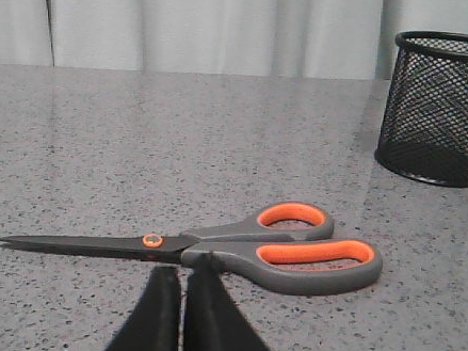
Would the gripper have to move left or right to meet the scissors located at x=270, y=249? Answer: Right.
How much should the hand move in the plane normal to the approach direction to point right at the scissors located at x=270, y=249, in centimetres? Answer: Right: 4.7 centimetres / down: 7.2 centimetres.
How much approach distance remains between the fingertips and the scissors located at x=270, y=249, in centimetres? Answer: 14.4 centimetres.
